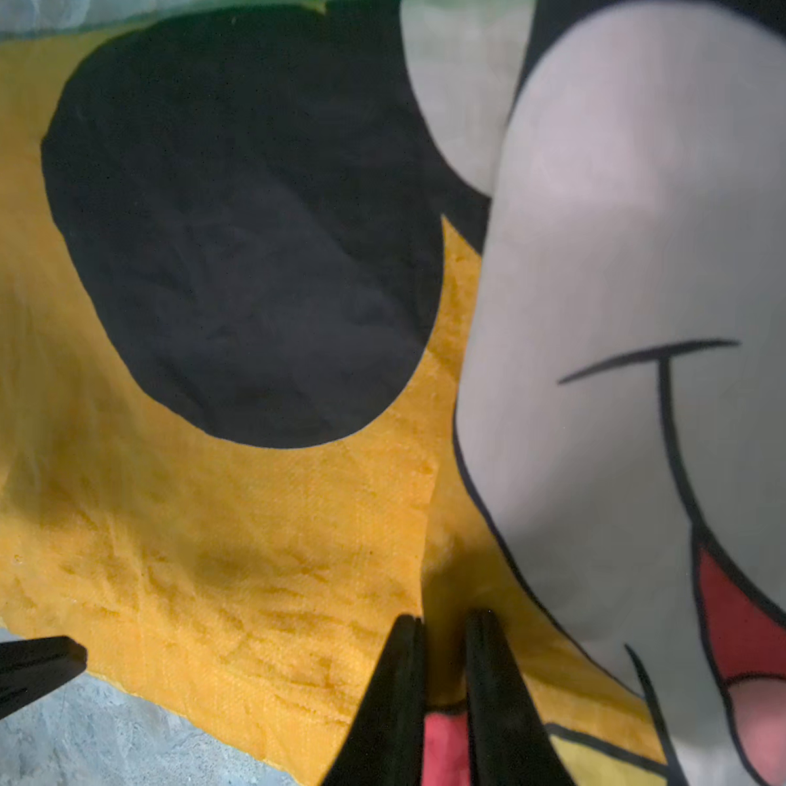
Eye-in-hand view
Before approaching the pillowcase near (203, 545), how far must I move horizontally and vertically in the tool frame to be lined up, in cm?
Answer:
8.8 centimeters left, 3.8 centimeters down
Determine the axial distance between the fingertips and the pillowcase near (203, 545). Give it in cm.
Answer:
about 6.4 centimeters
